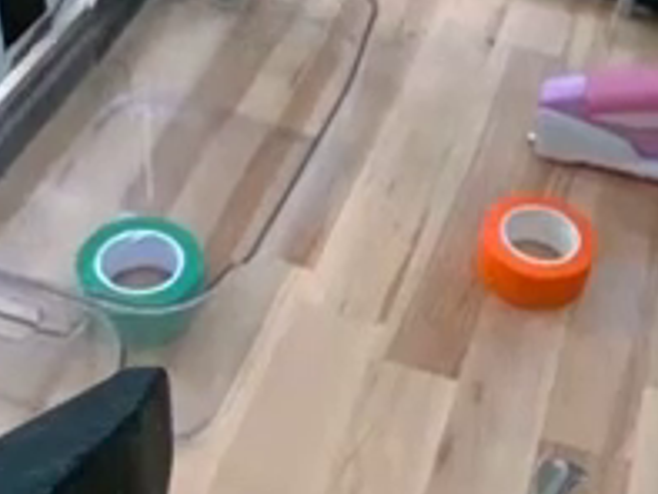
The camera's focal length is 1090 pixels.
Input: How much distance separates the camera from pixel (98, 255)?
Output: 0.53 m
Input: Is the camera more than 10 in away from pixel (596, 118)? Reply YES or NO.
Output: YES
